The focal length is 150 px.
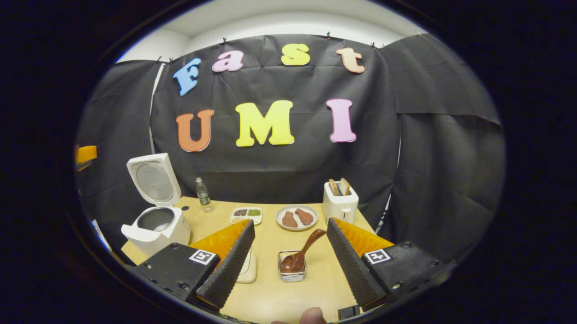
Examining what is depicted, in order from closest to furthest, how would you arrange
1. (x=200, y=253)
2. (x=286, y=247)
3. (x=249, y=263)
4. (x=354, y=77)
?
(x=200, y=253) → (x=249, y=263) → (x=286, y=247) → (x=354, y=77)

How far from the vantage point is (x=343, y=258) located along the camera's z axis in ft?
0.276

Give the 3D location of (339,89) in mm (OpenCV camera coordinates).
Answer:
(330, -578, 808)

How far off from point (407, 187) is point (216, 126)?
1344mm

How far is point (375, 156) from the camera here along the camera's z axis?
2.795ft

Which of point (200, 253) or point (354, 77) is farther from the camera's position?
point (354, 77)

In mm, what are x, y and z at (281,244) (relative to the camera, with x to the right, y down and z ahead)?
(-33, 347, 480)

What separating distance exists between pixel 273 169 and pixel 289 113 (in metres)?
0.406

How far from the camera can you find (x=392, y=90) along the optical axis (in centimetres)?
76.2

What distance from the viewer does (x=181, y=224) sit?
15.42 inches

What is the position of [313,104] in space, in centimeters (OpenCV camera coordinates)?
(14.8, -43.5, 83.0)

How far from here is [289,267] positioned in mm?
302

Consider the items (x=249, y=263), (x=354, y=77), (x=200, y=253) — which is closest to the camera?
(x=200, y=253)

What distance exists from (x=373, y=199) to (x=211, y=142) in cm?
120.6

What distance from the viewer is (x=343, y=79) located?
79.2 centimetres

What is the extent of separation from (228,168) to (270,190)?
313 mm

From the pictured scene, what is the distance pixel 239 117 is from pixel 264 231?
0.753m

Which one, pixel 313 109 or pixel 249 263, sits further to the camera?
pixel 313 109

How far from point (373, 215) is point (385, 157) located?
1.674 ft

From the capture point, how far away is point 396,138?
82.5 cm

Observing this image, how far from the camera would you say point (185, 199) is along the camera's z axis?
2.707ft

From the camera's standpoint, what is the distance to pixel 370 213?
927mm

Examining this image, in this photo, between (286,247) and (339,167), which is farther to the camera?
(339,167)
